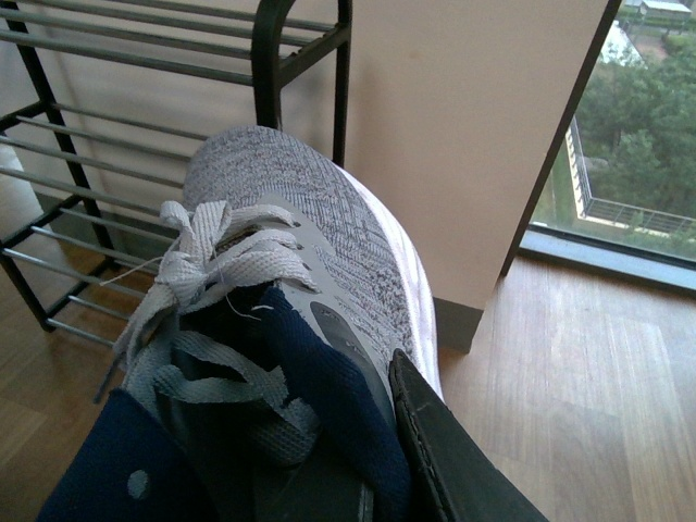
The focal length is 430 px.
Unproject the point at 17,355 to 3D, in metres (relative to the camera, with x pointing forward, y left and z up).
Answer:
(0.801, 0.617, -0.166)

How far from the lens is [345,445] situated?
2.59 inches

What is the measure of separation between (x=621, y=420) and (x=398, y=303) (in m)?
0.822

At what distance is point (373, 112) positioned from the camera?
53.5 centimetres

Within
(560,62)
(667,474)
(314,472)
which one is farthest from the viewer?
(667,474)

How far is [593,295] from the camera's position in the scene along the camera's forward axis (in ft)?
3.302

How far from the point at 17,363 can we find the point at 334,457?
0.956 metres

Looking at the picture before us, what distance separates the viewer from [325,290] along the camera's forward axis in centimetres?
10.1

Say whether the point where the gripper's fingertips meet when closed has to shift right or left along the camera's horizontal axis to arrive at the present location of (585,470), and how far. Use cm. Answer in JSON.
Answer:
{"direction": "right", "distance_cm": 37.3}

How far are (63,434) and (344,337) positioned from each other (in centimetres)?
81.6

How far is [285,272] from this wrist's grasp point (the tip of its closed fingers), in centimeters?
3.1

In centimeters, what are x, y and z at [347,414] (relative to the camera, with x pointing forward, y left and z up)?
(6.8, 0.0, -2.3)

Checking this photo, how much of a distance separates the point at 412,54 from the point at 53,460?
30.98 inches

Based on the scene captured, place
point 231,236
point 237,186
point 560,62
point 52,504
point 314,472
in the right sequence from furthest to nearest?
point 560,62 > point 237,186 > point 231,236 > point 52,504 > point 314,472

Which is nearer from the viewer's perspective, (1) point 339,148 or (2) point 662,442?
(1) point 339,148

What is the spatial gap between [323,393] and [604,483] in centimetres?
79.7

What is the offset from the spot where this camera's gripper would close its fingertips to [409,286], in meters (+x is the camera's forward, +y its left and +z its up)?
(0.043, -0.012, 0.016)

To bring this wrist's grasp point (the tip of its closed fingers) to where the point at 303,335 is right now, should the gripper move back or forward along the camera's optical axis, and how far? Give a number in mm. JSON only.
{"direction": "back", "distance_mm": 23}

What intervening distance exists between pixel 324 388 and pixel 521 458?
2.439ft

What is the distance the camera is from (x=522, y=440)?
71.6 centimetres

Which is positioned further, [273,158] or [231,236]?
[273,158]

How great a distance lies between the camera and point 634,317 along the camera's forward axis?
96.3cm

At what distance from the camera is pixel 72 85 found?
0.623m

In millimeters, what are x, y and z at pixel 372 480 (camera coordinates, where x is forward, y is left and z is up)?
(61, -3, -31)

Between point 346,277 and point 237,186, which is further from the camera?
point 237,186

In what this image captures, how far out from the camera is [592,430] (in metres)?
0.742

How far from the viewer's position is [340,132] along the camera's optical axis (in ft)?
1.715
